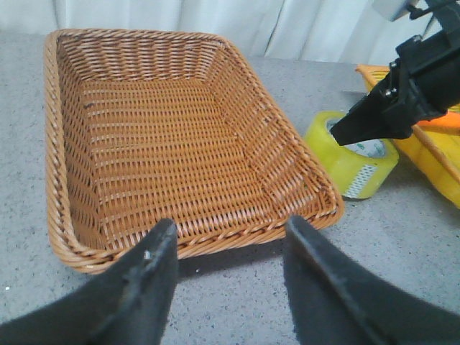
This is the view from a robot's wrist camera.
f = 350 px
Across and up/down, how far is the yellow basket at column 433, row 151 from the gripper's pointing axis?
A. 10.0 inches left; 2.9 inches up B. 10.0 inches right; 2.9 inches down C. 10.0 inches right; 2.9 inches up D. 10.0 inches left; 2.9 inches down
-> B
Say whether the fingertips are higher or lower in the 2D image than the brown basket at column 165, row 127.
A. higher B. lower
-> B
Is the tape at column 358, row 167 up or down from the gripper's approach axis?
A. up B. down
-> B
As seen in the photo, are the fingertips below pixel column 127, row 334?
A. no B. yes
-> A
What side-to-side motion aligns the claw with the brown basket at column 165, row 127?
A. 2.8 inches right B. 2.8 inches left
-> B
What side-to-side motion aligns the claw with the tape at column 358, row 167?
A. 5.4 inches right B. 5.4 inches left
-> A
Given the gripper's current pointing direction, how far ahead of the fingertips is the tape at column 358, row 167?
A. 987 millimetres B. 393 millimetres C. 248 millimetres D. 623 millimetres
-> C
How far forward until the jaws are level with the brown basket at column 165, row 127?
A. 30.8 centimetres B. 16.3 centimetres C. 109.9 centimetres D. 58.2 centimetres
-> A
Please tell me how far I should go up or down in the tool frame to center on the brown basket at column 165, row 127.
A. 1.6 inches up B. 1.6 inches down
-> B
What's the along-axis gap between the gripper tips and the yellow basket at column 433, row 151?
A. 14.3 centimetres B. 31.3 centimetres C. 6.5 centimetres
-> B
